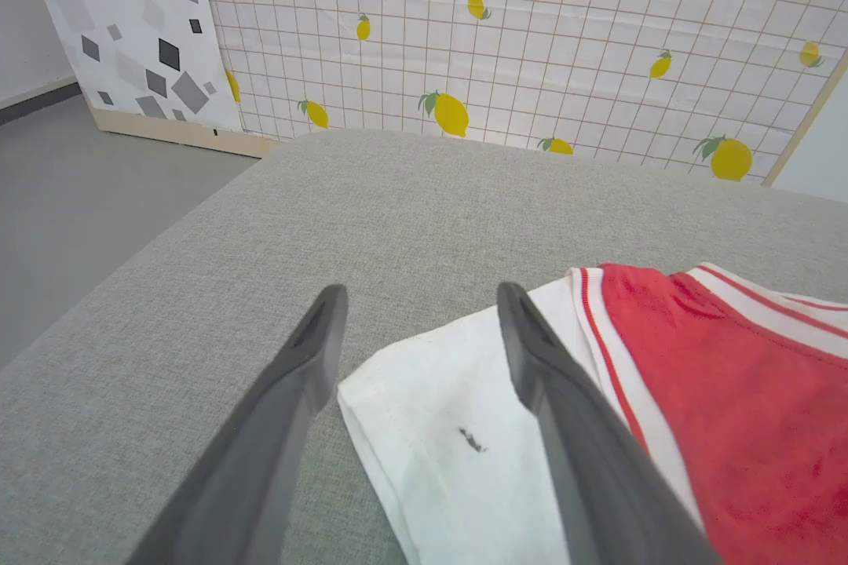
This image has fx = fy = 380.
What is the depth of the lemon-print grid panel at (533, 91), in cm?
79.9
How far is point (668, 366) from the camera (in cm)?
17.2
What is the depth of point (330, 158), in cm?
35.5
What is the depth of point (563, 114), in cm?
79.7
